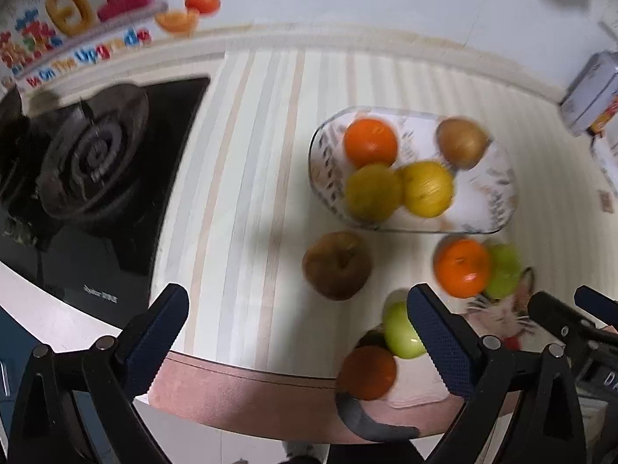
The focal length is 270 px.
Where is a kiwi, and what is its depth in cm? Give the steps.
Pixel: (336, 266)
Edge pixels: (313, 287), (365, 242)
Span in the image = √((365 − 313)² + (287 − 242)²) = 69 px
Actual span ≈ 6.1 cm
Distance from the camera = focal length × actual span / span in the image = 270 × 6.1 / 69 = 23.9 cm
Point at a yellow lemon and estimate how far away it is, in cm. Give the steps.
Pixel: (373, 189)
Edge pixels: (345, 198), (402, 188)
Span in the image = √((402 − 345)² + (198 − 188)²) = 58 px
Actual span ≈ 5.7 cm
Distance from the camera = focal length × actual span / span in the image = 270 × 5.7 / 58 = 26.5 cm
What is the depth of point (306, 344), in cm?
25.3
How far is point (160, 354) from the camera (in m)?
0.076
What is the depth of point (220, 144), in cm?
34.4
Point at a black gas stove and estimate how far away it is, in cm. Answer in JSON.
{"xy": [67, 242], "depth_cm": 30.4}
